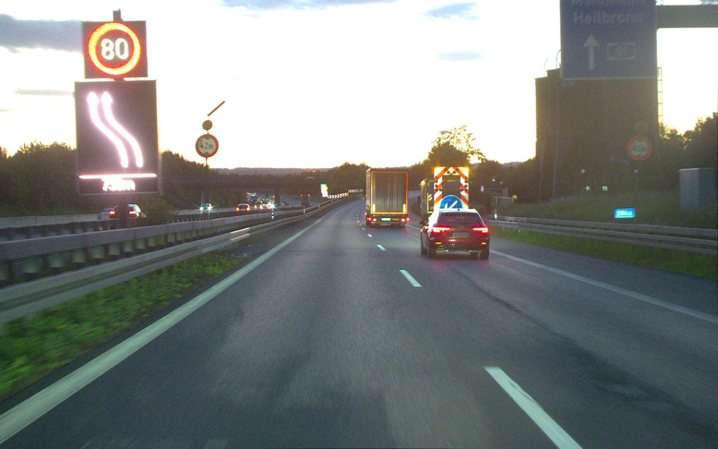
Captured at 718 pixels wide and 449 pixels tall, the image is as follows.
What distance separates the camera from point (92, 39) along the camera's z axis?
27437mm

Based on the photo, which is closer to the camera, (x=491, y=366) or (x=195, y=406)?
(x=195, y=406)

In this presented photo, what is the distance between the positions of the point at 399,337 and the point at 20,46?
15.3m

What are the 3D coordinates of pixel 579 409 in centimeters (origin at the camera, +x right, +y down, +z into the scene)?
(171, 145, 982)

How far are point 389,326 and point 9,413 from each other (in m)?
7.70

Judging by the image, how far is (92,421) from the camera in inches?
359

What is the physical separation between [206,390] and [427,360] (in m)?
2.87

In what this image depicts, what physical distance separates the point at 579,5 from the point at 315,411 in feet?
103

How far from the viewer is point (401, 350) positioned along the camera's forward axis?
13828mm

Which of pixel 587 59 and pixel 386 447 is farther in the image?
pixel 587 59

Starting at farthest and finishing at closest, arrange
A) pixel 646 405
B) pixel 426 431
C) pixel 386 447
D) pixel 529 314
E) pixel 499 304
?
1. pixel 499 304
2. pixel 529 314
3. pixel 646 405
4. pixel 426 431
5. pixel 386 447

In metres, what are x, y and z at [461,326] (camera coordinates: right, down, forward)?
(1.34, 1.36, 16.45)

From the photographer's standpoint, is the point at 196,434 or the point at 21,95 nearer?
the point at 196,434

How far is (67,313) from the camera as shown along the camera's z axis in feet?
51.9

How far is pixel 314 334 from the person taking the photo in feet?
50.2

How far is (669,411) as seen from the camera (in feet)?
31.9

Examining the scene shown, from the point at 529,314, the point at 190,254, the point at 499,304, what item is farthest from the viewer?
the point at 190,254

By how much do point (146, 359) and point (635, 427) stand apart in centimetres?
560

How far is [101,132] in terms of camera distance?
27663 mm

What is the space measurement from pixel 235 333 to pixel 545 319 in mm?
4671

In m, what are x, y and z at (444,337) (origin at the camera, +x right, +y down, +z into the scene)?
(1.04, 1.37, 15.08)

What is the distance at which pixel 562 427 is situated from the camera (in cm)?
891

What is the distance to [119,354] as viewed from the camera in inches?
519
